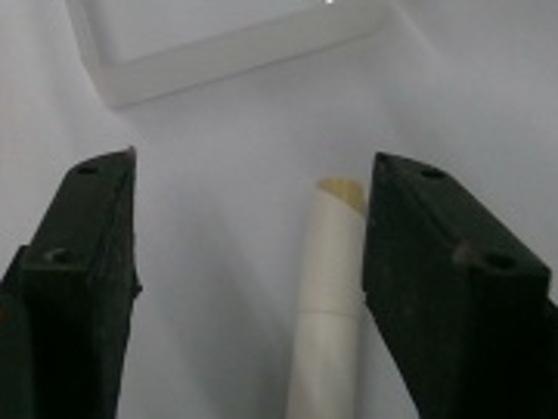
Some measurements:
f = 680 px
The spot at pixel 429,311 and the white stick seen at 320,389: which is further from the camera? The white stick seen at 320,389 is further away.
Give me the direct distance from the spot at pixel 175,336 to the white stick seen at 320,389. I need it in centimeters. Roughly 3 centimeters in a straight line.
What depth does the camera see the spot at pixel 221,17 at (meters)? 0.17 meters from the camera.
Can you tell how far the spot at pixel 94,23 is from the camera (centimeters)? It's 16 centimeters away.
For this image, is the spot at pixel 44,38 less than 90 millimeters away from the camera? No
